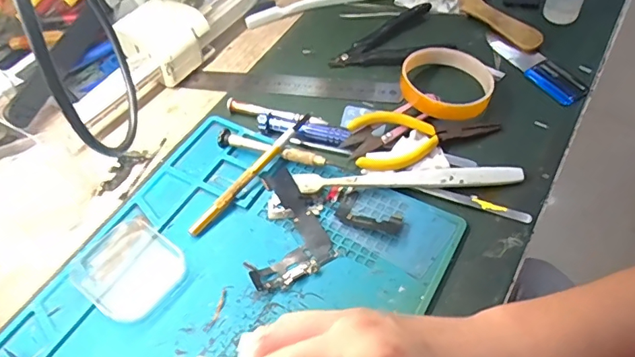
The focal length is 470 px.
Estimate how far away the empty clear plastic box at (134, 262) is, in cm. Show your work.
Edges: (165, 236), (95, 306)
Real size across the line of sight: about 7.2 cm
Size in pixels = sqrt((165 - 95)^2 + (306 - 236)^2) = 99 px
Depth = focal length * real size / size in pixels = 470 * 7.2 / 99 = 34.2 cm
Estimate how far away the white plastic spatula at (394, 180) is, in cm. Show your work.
Edges: (296, 185), (523, 174)
Real size across the line of sight: about 18.0 cm
Size in pixels = sqrt((523 - 296)^2 + (185 - 174)^2) = 227 px
Depth = focal length * real size / size in pixels = 470 * 18.0 / 227 = 37.3 cm
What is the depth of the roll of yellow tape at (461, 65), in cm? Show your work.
Edges: (399, 84), (494, 84)
Real size across the line of sight: about 8.6 cm
Size in pixels = 494 - 399 = 95 px
Depth = focal length * real size / size in pixels = 470 * 8.6 / 95 = 42.5 cm
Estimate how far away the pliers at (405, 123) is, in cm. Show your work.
Edges: (348, 128), (437, 128)
Real size across the line of sight: about 7.5 cm
Size in pixels = 437 - 348 = 89 px
Depth = focal length * real size / size in pixels = 470 * 7.5 / 89 = 39.6 cm
